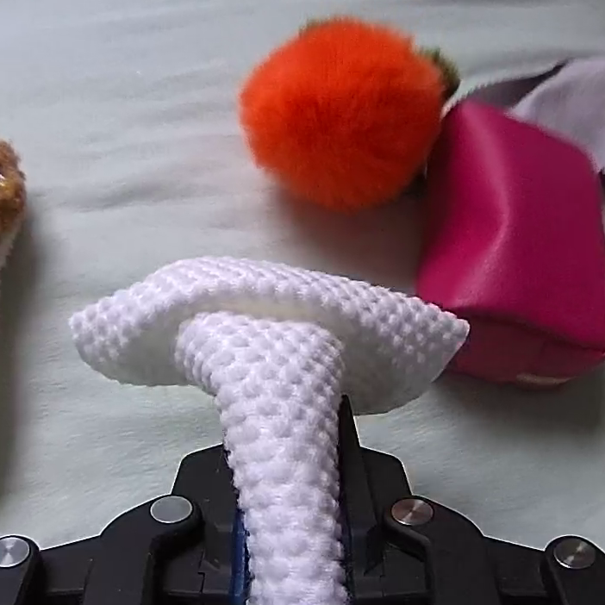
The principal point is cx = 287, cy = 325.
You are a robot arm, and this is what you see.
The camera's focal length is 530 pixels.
Roughly where is the pink pouch relative to the camera, in mm? Use x forward, y left, z up for the axes and give x, y, z.
(148, -65, 6)
Express the location of the orange pompom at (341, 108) relative to the camera as a 3D vector in mm, with the axes being x forward, y left, z up.
(165, -16, 55)
